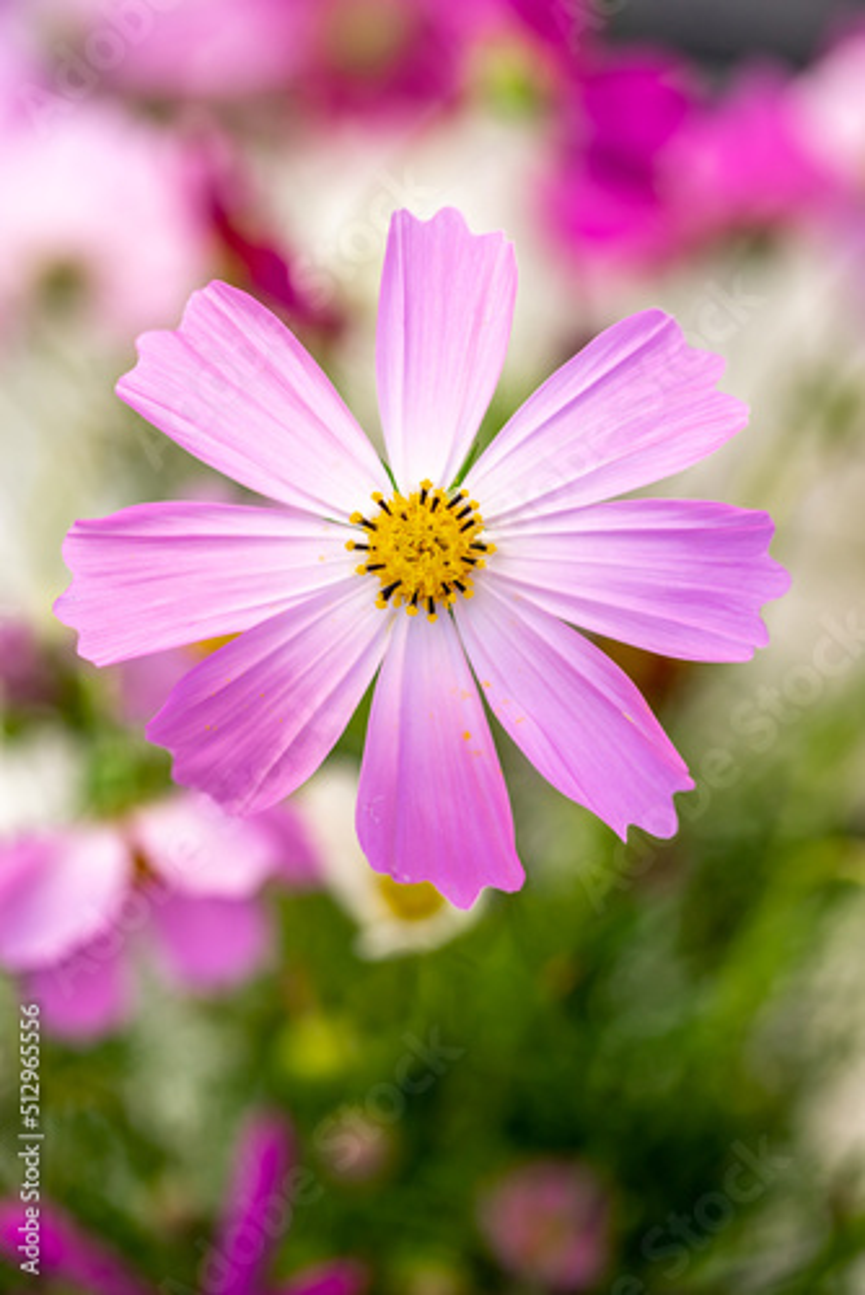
Q: Compute the norm of the vector from the pink cosmos flower at (426, 563) to the pale pink petal at (651, 573).
[A] 0.5 inches
[B] 1.0 inches
[C] 0.1 inches
[D] 0.2 inches
A: B
Q: How long is the notched petal tip at (449, 221) in actual size?
A: 0.4 inches
Q: Length of the pale pink petal at (651, 573) (longest side)?
[A] 0.5 inches
[B] 1.1 inches
A: B
